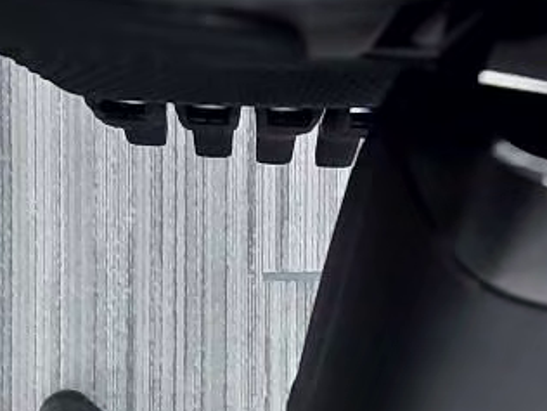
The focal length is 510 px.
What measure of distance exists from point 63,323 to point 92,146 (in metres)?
0.19

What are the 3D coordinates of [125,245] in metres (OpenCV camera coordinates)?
(-0.163, 0.044, 0.559)

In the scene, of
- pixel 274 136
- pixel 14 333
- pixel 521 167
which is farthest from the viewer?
pixel 14 333

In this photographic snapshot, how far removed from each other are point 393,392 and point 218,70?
40mm

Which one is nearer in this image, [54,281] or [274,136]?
[274,136]

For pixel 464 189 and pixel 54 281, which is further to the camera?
pixel 54 281

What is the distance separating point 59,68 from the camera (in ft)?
0.21

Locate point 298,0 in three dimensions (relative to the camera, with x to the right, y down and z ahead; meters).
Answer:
(0.002, -0.018, 0.048)

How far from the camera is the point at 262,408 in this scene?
59.1 cm

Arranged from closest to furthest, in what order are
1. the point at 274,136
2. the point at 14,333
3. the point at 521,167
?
the point at 521,167 < the point at 274,136 < the point at 14,333

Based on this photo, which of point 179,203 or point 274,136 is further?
point 179,203

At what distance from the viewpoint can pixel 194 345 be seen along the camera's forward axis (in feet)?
1.88

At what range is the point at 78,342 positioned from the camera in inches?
21.37

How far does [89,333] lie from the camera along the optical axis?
546 mm

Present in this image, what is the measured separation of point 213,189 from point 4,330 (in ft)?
0.88

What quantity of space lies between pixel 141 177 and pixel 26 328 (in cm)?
20.0

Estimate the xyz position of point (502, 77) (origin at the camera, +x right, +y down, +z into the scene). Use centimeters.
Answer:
(2.0, -1.1, 4.7)

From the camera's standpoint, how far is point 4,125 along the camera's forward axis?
535mm

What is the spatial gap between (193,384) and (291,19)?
574mm

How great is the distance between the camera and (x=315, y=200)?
619mm

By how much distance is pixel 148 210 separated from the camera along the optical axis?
567 mm

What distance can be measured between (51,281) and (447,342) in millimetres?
559

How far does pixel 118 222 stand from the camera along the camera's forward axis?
0.56m
